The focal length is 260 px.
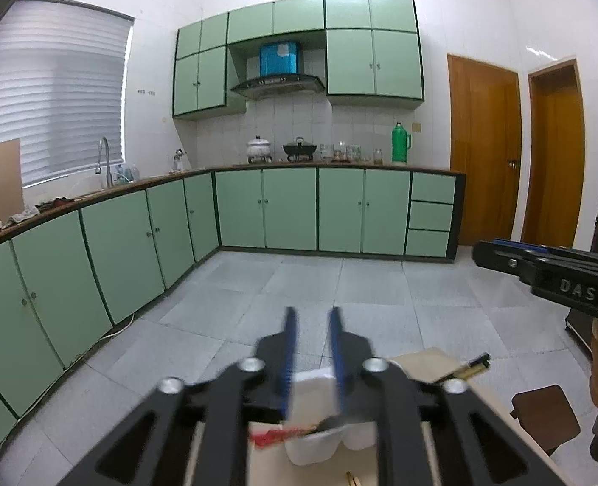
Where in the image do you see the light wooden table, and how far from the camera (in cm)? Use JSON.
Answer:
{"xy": [422, 359], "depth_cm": 40.3}

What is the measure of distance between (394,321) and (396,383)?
4.596 ft

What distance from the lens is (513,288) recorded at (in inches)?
58.57

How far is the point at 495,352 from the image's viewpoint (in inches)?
37.57

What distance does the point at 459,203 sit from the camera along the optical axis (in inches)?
70.19

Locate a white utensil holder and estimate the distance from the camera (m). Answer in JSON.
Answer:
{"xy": [318, 446], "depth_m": 0.200}

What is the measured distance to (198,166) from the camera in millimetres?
2816

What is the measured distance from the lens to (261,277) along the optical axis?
188.1 centimetres

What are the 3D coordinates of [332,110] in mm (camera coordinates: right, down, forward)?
(307, -1295, 2299)

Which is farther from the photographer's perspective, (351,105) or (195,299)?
(351,105)

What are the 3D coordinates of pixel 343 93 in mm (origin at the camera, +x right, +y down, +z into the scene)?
(343, -1205, 1821)

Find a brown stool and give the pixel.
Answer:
(545,416)

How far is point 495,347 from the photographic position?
983mm

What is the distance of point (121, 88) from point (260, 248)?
196.3 cm

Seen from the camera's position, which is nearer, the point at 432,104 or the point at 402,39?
the point at 402,39

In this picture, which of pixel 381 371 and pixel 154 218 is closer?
pixel 381 371

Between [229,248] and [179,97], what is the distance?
1.65 metres

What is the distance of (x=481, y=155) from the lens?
2.06 m

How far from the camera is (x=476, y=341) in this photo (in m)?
1.07

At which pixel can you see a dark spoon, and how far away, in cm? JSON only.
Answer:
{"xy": [328, 423], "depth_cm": 20.3}

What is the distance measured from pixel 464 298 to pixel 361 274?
0.78 metres
